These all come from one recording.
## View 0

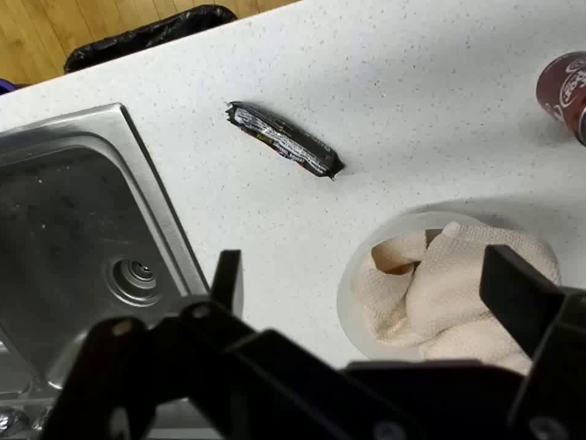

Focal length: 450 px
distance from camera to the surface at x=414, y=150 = 0.463 meters
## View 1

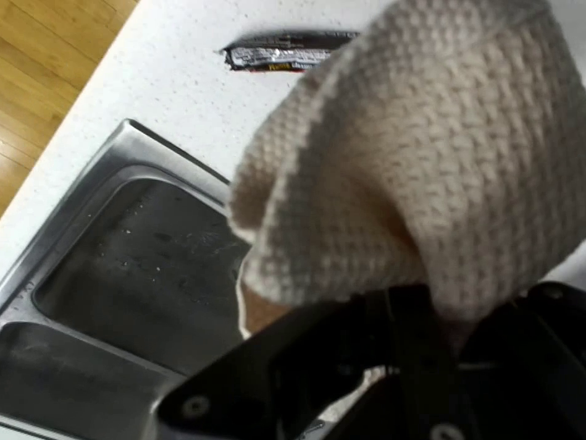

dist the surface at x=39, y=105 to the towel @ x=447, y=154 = 1.873 meters
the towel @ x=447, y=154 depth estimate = 0.099 meters
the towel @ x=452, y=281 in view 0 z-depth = 0.426 meters
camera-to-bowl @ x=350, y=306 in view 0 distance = 0.459 meters
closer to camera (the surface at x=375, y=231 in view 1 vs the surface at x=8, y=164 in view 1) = The surface at x=375, y=231 in view 1
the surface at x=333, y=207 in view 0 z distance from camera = 0.510 meters
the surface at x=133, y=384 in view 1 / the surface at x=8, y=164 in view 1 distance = 1.364 meters
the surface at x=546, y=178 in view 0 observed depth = 0.454 meters
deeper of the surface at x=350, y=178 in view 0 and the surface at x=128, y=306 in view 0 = The surface at x=128, y=306 in view 0
